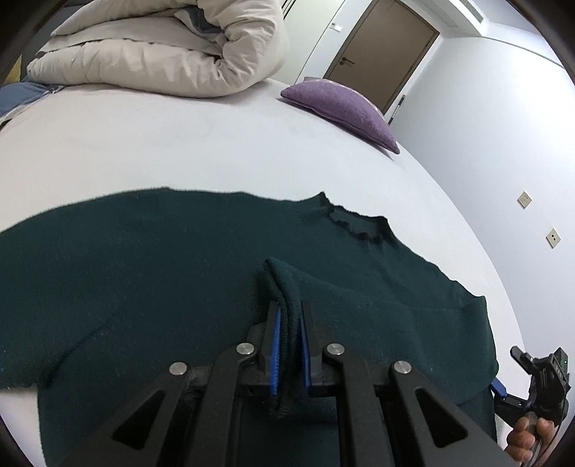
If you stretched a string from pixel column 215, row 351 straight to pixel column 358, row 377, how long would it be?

about 7.2 centimetres

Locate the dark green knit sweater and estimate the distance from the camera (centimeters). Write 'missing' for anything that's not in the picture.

column 162, row 273, 11.4 centimetres

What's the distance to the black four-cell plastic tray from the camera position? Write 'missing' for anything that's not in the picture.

missing

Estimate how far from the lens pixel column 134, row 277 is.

about 10.3 centimetres

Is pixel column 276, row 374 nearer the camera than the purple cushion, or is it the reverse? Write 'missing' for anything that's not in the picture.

pixel column 276, row 374

